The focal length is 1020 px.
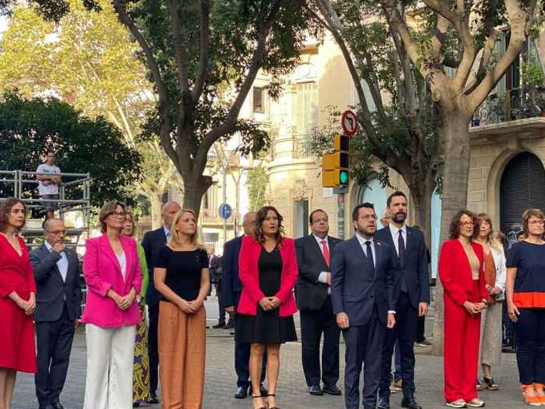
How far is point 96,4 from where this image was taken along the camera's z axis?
21824 millimetres

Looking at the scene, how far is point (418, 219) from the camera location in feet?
85.4

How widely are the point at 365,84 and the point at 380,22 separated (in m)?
11.1

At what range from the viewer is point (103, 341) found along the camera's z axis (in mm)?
9280

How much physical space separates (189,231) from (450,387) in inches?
120

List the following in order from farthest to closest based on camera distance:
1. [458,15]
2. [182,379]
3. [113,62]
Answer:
[113,62], [458,15], [182,379]

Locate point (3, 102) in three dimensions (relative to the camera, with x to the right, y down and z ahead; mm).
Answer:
(-7563, -2863, 28873)

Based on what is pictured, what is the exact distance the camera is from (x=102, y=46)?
126ft

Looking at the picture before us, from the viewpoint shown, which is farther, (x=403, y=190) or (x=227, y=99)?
(x=227, y=99)

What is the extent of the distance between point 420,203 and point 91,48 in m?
18.2

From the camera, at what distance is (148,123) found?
21519mm

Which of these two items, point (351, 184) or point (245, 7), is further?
point (351, 184)

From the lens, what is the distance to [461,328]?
1021cm

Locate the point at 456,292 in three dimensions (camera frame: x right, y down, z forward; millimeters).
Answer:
(1856, 887, 10241)

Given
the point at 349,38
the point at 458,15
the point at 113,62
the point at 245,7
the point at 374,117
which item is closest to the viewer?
the point at 458,15

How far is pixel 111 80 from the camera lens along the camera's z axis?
3819 centimetres

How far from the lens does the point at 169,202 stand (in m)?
11.3

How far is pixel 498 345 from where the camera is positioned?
38.4ft

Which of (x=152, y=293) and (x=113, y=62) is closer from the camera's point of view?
(x=152, y=293)

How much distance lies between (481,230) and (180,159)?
9367mm

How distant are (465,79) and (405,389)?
6.31 metres

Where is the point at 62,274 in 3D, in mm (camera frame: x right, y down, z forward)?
(-2110, 704, 10290)

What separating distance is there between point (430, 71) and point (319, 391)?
230 inches
